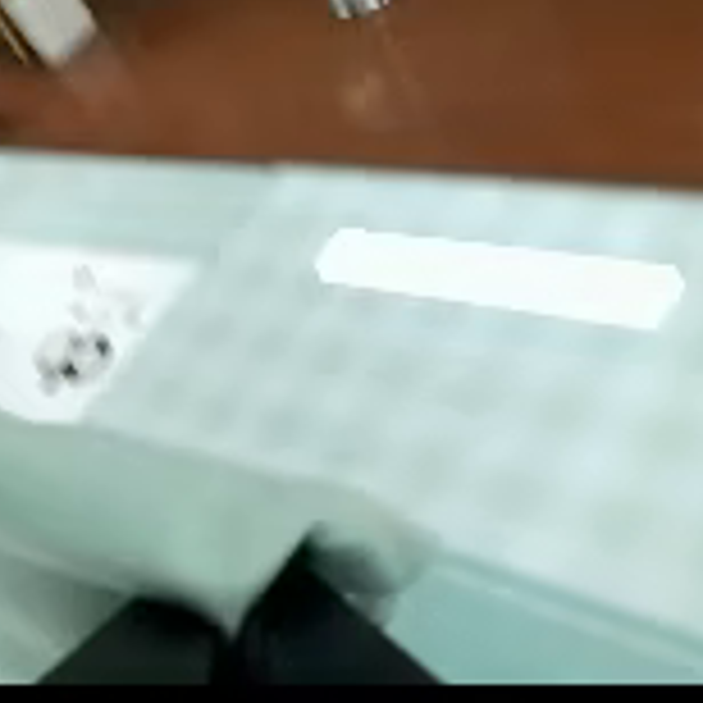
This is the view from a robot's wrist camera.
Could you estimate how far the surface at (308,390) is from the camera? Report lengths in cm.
91.7 centimetres
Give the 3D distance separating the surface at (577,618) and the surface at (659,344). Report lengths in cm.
21.5 centimetres
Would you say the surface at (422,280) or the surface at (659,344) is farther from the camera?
the surface at (422,280)
